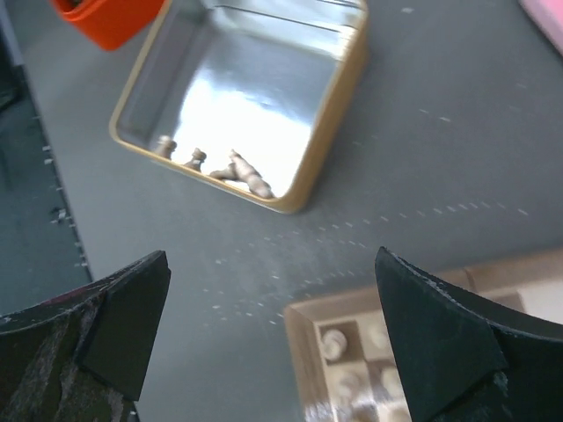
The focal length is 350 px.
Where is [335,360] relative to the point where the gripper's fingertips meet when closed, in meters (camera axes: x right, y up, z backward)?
(0.045, -0.092, -0.114)

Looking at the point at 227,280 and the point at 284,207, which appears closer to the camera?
the point at 284,207

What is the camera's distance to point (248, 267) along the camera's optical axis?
1.044 feet

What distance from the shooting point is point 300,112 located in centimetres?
32.7

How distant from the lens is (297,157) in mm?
320

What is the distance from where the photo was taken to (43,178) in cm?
38.9

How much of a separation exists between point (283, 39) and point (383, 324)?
28.2 centimetres

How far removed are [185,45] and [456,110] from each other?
274mm

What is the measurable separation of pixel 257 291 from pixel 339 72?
198 millimetres

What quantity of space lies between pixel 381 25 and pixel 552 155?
187 mm

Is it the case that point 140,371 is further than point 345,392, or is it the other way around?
point 345,392

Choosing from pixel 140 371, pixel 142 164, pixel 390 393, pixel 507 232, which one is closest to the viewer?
pixel 140 371

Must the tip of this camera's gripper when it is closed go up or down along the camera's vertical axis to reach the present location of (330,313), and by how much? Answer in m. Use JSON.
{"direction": "down", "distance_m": 0.058}

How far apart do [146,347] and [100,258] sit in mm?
272

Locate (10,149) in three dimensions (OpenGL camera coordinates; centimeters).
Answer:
(-32.2, 7.7, -40.6)

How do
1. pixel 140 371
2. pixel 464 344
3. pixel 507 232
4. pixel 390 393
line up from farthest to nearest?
pixel 507 232 > pixel 390 393 > pixel 140 371 > pixel 464 344

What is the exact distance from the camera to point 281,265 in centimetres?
31.1

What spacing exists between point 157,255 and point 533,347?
122 mm

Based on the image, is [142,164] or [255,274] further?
[142,164]

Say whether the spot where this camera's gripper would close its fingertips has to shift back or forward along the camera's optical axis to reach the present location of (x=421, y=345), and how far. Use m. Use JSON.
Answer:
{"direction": "back", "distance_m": 0.045}

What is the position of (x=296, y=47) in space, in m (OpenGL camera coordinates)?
(0.015, 0.165, -0.338)

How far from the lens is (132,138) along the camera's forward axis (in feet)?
1.071

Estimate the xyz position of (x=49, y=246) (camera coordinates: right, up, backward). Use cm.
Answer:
(-25.2, -3.6, -37.1)

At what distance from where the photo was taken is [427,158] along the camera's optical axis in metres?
0.295

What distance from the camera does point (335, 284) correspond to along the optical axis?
0.975 feet

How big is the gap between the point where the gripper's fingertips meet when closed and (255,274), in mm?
171

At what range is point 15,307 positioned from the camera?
0.366m
